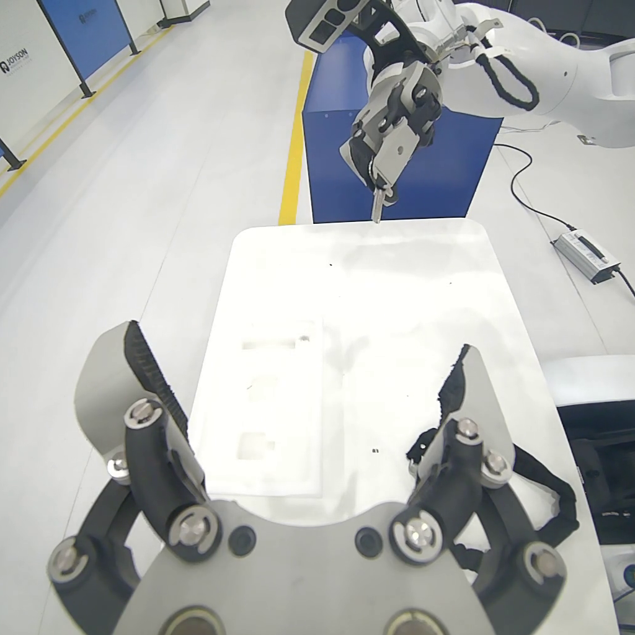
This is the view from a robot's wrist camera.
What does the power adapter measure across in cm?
Around 14 cm
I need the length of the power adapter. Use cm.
Around 29 cm
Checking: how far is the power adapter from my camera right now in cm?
Around 127 cm
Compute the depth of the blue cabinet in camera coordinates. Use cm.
Around 70 cm
